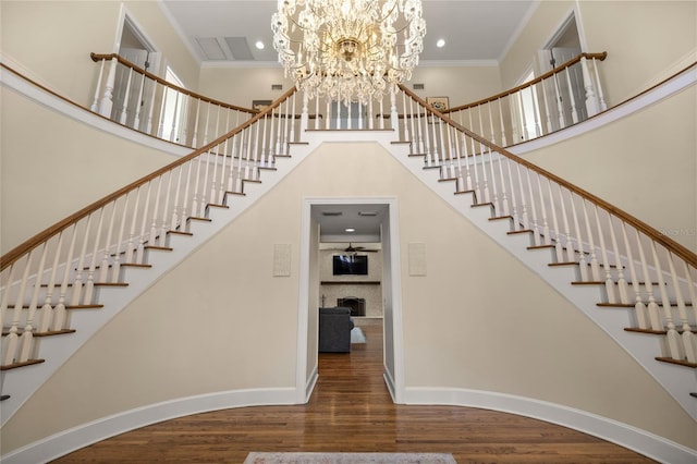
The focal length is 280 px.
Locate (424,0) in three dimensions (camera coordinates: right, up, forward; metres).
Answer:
(1.33, 4.07, 4.86)

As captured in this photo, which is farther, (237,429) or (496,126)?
(496,126)

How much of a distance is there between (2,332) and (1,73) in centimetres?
237

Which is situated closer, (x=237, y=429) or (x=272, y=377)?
(x=237, y=429)

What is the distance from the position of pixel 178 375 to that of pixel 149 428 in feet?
1.34

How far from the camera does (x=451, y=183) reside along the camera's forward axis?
10.3 feet

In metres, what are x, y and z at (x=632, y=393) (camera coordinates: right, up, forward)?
(2.10, -1.20, 2.04)

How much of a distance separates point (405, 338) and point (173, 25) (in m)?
6.80

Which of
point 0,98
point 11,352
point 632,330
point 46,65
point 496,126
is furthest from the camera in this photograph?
point 496,126

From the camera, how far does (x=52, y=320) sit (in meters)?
2.01

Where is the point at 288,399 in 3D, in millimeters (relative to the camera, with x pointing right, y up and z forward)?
(-606, -1676, 2768)

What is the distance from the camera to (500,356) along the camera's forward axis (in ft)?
8.82

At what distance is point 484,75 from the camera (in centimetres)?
618

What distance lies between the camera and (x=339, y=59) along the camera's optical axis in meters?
2.56

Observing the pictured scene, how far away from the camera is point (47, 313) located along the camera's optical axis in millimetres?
1878

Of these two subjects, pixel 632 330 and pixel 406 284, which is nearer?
pixel 632 330

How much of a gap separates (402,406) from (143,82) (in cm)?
516

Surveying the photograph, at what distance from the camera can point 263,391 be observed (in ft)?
9.09

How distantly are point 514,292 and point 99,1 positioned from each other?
6.47 meters

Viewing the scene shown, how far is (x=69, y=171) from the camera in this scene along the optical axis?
2967 millimetres

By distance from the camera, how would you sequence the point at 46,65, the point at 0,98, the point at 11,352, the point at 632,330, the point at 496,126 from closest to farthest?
1. the point at 11,352
2. the point at 632,330
3. the point at 0,98
4. the point at 46,65
5. the point at 496,126

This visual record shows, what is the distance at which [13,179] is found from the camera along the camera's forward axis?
8.46 feet

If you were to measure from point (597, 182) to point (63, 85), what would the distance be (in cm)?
644
